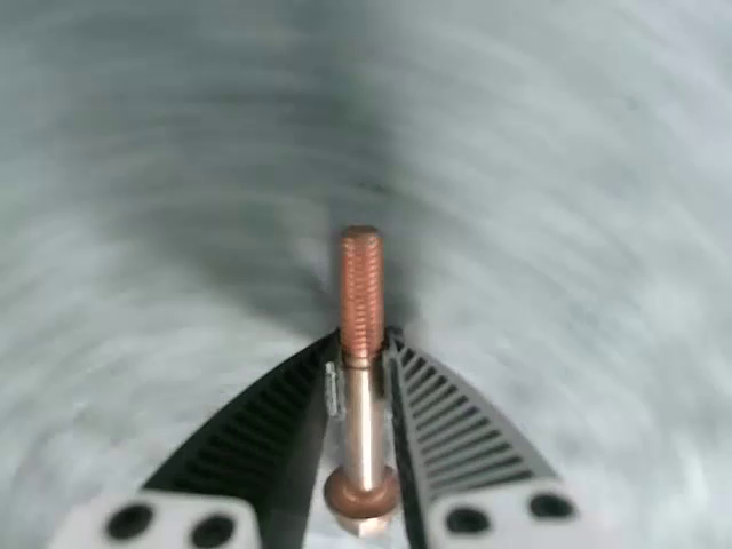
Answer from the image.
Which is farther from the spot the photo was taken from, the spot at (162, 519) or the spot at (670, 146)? The spot at (670, 146), I'd say.
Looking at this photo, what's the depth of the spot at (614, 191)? Its depth is about 11.0 centimetres.
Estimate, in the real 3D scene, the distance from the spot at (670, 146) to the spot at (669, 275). Looks like 2.8 centimetres.
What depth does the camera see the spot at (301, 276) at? 11.7 centimetres or so.
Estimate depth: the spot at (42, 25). Roughly 10.2 centimetres from the viewpoint.
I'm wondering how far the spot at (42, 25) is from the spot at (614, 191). About 12.1 centimetres apart.
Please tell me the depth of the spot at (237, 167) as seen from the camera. Estimated at 11.0 centimetres.
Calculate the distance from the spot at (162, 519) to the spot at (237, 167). I get 6.8 centimetres.
